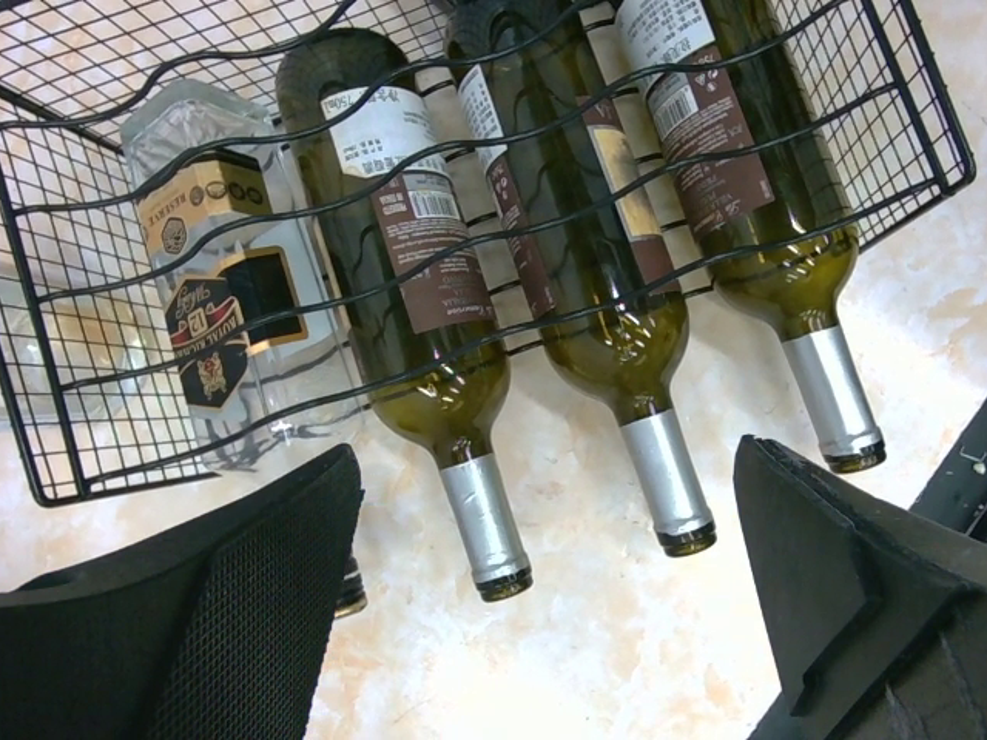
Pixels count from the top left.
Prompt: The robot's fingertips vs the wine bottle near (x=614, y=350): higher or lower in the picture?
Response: lower

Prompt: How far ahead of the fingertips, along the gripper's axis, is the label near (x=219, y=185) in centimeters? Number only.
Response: 19.7

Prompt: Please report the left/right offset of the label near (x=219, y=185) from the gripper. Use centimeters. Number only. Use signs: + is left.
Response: 16.5

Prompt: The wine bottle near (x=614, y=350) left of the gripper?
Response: no

